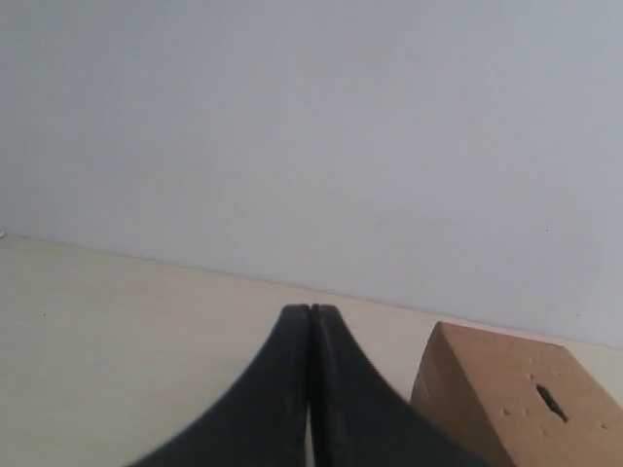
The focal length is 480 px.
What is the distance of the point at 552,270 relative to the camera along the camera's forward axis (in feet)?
2.365

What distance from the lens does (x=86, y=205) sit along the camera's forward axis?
674mm

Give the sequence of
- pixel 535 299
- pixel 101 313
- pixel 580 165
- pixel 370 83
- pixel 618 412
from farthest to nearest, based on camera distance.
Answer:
pixel 535 299 > pixel 580 165 > pixel 370 83 > pixel 101 313 > pixel 618 412

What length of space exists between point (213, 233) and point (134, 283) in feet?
0.411

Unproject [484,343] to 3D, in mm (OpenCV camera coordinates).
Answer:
(162, 123, 448)

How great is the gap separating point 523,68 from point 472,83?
6.5 centimetres

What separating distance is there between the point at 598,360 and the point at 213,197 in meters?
0.607

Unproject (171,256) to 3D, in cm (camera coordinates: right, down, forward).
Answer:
(-20.2, 6.5, 70.1)

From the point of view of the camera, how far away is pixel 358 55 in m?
0.610

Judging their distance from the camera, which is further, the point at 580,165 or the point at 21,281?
the point at 580,165

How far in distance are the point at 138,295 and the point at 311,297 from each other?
23.9 centimetres

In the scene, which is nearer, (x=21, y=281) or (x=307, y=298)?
(x=21, y=281)

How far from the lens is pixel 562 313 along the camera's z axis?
743 millimetres

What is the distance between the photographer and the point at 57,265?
0.633m

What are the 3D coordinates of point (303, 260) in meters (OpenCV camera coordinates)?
(-0.010, 0.072, 0.706)

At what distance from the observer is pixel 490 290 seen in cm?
72.9

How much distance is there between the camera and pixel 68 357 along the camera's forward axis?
0.465 metres

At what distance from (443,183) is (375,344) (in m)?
0.242

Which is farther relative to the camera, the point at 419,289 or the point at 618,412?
the point at 419,289

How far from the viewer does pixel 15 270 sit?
596mm

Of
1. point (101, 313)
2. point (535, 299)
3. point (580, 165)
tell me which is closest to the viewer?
point (101, 313)

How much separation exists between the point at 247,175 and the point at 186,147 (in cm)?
9.0

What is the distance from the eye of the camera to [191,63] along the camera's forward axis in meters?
0.611
